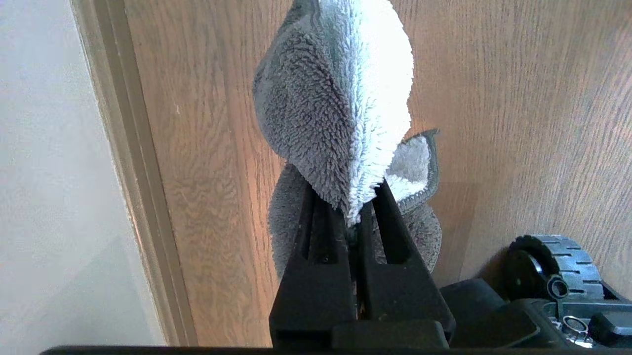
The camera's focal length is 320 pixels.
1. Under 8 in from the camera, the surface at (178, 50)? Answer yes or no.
No.
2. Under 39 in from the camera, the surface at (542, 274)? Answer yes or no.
Yes.
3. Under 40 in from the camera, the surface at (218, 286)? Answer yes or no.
Yes.
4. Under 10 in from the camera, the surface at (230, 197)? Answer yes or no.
No.
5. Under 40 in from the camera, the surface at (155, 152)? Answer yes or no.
Yes.
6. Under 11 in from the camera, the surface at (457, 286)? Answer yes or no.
No.
